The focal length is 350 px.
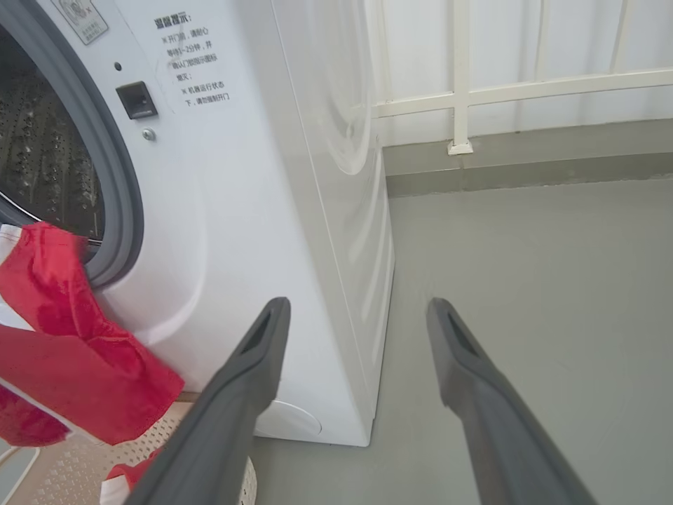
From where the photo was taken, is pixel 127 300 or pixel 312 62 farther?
pixel 127 300

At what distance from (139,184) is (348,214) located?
7.27 inches

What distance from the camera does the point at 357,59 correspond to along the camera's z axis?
1.388ft

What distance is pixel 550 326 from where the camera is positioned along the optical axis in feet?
1.697

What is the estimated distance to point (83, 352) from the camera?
315 millimetres

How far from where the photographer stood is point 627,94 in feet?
2.679

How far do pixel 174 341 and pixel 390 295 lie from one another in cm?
37.7

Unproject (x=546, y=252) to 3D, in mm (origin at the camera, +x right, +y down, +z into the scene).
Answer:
(410, 1, 652)

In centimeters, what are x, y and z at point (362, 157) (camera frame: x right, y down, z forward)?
(3.4, -12.0, 43.2)

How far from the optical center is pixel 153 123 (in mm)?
227

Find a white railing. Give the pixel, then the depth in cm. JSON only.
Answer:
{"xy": [460, 85], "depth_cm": 80.2}

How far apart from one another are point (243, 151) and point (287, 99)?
0.150 ft

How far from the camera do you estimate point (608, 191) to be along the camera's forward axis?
2.502 feet

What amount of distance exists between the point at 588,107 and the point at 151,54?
1.045 m

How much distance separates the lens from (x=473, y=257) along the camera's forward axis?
2.250 ft

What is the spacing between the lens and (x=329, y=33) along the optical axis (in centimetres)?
31.1

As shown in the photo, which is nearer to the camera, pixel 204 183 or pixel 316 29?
pixel 204 183
